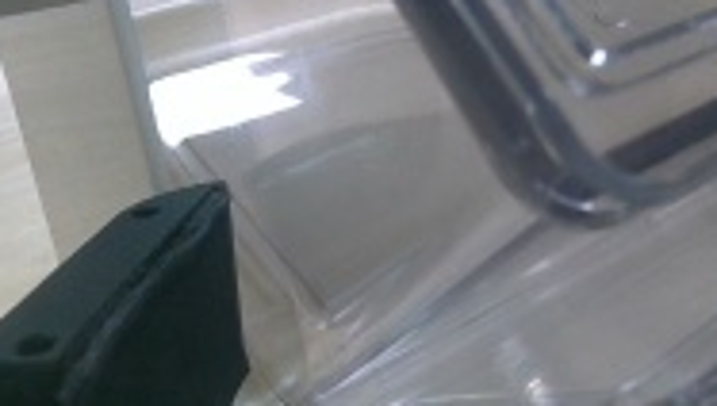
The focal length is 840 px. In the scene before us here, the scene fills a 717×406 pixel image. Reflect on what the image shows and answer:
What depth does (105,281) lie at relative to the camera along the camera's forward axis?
7.8 centimetres

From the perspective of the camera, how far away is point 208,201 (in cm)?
9.5

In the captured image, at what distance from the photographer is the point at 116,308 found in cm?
7.5

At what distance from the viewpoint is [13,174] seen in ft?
1.163

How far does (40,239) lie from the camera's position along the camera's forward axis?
0.328m

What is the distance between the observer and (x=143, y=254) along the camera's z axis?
0.082 m

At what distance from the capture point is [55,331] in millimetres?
70
